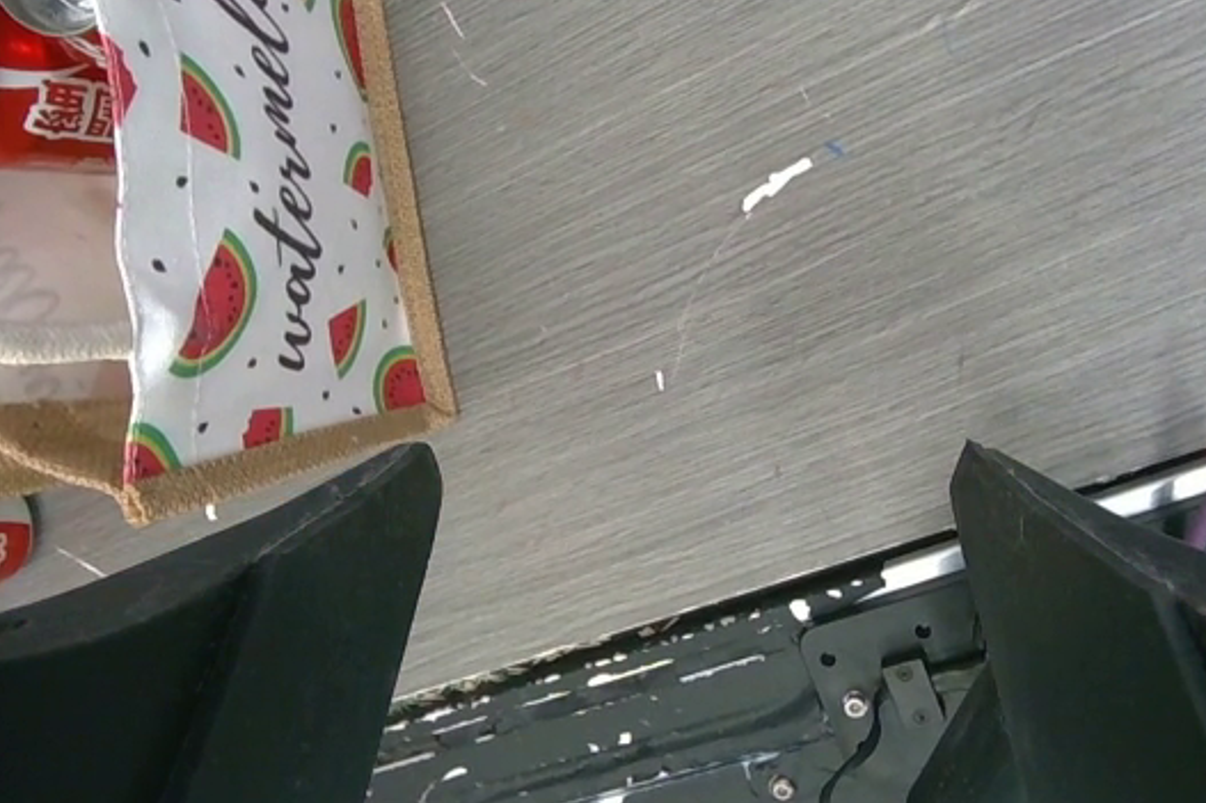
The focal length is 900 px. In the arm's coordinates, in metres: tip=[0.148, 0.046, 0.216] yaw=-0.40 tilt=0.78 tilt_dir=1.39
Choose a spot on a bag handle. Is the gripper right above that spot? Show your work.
Bag handle: at (69, 344)
Where the gripper would land: (818, 341)
Error right in the picture ≈ -0.175 m
Error up in the picture ≈ 0.013 m
Picture right, in the arm's axes = (cos(yaw), sin(yaw)) = (cos(-0.40), sin(-0.40)) = (0.921, -0.389)
Picture up, in the arm's axes = (-sin(yaw), cos(yaw)) = (0.389, 0.921)
Move = error right × picture right + error up × picture up = -0.175 × (0.921, -0.389) + 0.013 × (0.389, 0.921) = (-0.156, 0.080) m
New position = tip + move = (0.148, 0.046) + (-0.156, 0.080) = (-0.008, 0.126) m
Distance to move = √((-0.156)² + 0.080²) = 0.175 m
Lined up (within 0.02 m)? 0.175 ≥ 0.02, so no
